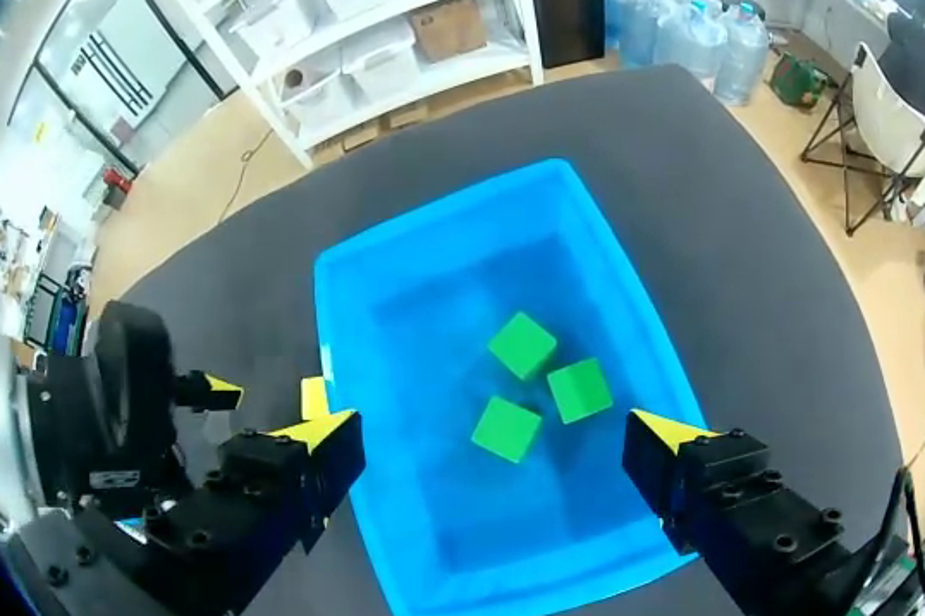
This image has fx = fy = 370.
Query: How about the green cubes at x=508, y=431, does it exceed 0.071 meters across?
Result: no
